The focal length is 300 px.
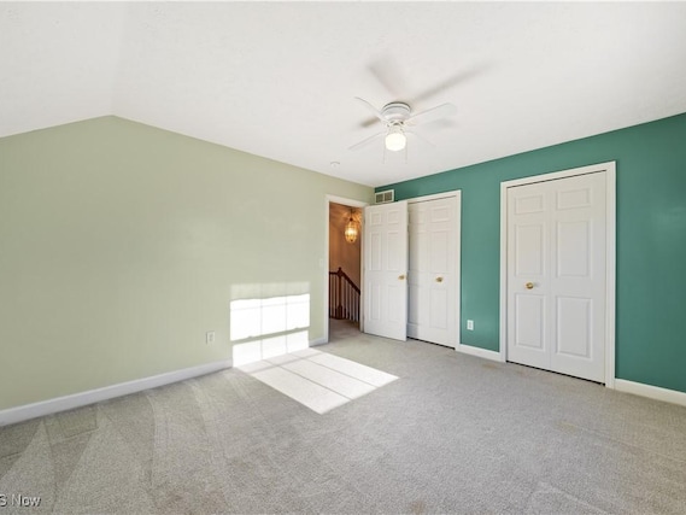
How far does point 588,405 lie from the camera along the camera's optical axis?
2449 mm

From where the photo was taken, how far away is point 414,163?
3.92 m

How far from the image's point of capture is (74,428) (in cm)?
230

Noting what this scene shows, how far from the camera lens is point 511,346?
11.6 feet

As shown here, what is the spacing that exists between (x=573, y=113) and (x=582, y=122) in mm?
257

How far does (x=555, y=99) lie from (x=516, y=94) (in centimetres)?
35

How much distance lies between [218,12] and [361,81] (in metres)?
0.94

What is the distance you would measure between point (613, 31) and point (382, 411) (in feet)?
9.53

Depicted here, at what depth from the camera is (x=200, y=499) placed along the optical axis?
1604 millimetres

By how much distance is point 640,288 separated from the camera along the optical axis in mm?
2641

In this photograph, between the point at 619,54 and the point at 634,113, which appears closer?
the point at 619,54

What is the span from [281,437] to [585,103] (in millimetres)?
3480

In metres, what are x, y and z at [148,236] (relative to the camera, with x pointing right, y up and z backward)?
(-1.84, 0.19, -2.98)

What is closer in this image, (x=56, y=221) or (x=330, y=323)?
(x=56, y=221)

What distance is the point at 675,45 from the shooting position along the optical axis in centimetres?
165

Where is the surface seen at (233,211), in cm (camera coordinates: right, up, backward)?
(-126, 53, -356)

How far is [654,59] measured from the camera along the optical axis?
1787mm

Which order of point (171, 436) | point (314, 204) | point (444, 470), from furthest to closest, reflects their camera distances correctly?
point (314, 204) > point (171, 436) > point (444, 470)

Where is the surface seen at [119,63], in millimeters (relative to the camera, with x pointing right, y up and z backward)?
(-1410, 1234, -1998)

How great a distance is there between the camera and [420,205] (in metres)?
4.54

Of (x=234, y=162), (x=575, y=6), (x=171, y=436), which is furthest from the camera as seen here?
(x=234, y=162)

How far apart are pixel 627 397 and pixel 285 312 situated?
369 cm

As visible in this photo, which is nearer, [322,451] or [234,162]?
[322,451]
